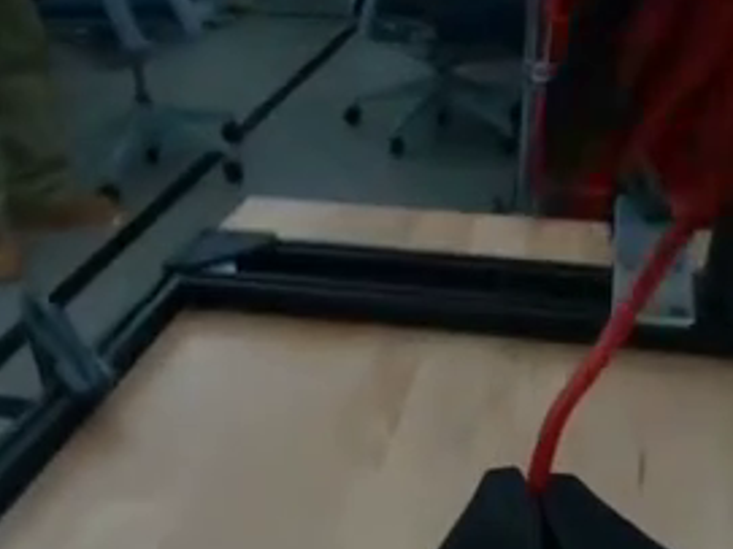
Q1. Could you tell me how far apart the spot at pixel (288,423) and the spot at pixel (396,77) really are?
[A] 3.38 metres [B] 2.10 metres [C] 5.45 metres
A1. [A] 3.38 metres

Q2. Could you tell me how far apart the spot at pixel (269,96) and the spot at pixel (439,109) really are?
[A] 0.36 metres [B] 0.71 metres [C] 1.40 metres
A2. [B] 0.71 metres

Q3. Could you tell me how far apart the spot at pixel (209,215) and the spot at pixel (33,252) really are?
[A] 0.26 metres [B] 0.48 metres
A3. [B] 0.48 metres

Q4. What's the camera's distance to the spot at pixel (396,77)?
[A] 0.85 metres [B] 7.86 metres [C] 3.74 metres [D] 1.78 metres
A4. [C] 3.74 metres

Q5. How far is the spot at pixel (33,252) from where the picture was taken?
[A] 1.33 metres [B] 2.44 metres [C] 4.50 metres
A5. [B] 2.44 metres

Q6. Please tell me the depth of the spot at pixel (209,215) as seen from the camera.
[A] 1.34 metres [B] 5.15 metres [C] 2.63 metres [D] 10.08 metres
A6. [C] 2.63 metres

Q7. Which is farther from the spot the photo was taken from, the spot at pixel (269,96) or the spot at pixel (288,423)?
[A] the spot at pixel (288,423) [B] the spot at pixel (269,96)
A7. [B] the spot at pixel (269,96)

